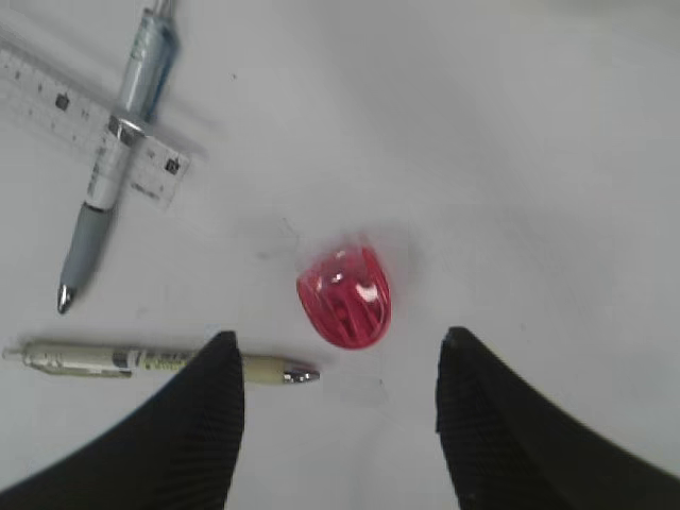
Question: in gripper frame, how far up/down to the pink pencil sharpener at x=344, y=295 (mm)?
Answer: You'd move 44 millimeters down.

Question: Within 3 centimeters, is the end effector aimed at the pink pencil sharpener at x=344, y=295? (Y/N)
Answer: N

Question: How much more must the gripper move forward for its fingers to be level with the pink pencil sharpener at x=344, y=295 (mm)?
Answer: I'd say 94 millimeters.

